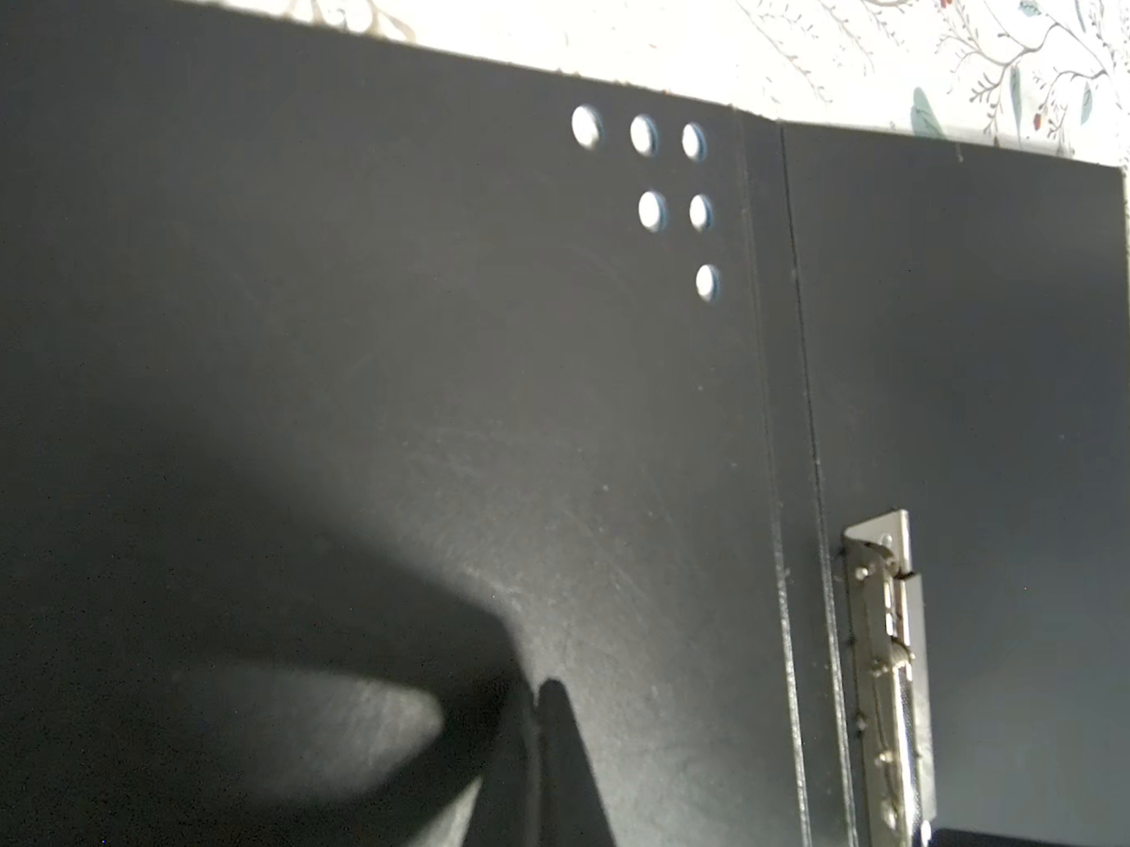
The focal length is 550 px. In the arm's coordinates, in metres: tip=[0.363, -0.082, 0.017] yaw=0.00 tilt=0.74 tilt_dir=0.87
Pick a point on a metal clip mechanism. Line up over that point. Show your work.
Metal clip mechanism: pixel (879, 570)
Going straight down, the gripper lands at: (522, 712)
Offset right in the image ≈ 0.108 m
Offset up in the image ≈ 0.012 m
Image right, in the arm's axes = (cos(yaw), sin(yaw)) = (cos(0.00), sin(0.00)) = (1.000, 0.000)
Image up, in the arm's axes = (-sin(yaw), cos(yaw)) = (0.000, 1.000)
Move = offset right · image right + offset up · image up = 0.108 · (1.000, 0.000) + 0.012 · (0.000, 1.000) = (0.108, 0.012) m
Goal = tip + move = (0.363, -0.082) + (0.108, 0.012) = (0.471, -0.070) m
Length of the move = √(0.108² + 0.012²) = 0.109 m
Lined up before the move (within 0.02 m)? 0.109 ≥ 0.02, so no
